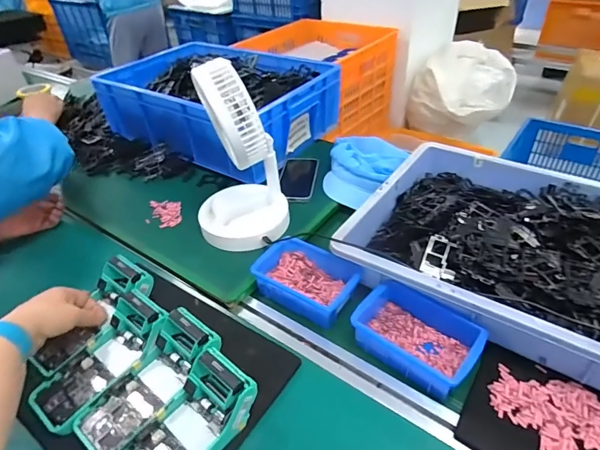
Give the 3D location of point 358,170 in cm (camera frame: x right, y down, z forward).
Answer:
(11.0, -10.2, 74.6)

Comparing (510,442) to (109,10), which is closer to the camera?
(510,442)

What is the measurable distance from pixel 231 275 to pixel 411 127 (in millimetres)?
1278

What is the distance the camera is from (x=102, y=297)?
592 mm

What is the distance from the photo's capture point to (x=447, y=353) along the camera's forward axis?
0.514m

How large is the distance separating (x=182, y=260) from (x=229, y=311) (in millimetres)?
147

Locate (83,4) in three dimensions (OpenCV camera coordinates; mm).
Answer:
(-1161, -1179, 2133)

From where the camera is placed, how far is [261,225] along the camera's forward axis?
698 millimetres

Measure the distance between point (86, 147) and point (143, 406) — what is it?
676mm

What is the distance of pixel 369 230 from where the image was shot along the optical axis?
67.6cm

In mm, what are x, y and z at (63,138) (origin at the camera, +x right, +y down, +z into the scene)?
(-439, -161, 737)

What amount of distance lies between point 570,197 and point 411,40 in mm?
2044

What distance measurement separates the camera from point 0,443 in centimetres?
38.4

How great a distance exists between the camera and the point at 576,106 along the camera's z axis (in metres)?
1.940

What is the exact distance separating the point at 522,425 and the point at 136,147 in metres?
0.900

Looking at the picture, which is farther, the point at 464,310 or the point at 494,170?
the point at 494,170

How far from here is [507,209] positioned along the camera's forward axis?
2.209 ft

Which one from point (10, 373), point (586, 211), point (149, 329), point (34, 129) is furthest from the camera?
point (34, 129)

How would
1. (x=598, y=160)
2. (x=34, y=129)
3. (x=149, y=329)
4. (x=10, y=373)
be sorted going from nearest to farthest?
(x=10, y=373) → (x=149, y=329) → (x=34, y=129) → (x=598, y=160)

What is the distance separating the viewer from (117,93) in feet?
2.993

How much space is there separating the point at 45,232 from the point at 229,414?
22.42 inches

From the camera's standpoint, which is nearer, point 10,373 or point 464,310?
point 10,373

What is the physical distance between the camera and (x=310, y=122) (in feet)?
2.940
